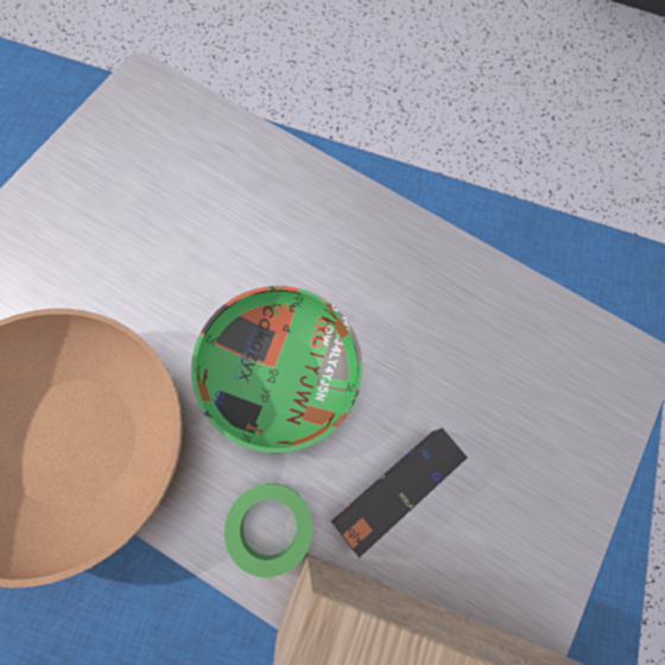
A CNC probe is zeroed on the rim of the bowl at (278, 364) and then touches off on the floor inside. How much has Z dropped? approximately 2.4 cm
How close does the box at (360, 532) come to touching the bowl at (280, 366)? approximately 4.0 cm
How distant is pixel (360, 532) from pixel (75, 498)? approximately 16.6 cm
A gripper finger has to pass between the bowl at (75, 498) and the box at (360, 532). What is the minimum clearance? approximately 9.2 cm
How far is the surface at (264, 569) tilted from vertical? approximately 90°
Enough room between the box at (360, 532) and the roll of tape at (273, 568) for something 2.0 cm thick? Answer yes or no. no
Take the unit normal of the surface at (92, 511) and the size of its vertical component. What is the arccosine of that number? approximately 26°
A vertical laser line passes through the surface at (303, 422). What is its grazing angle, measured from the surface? approximately 61°
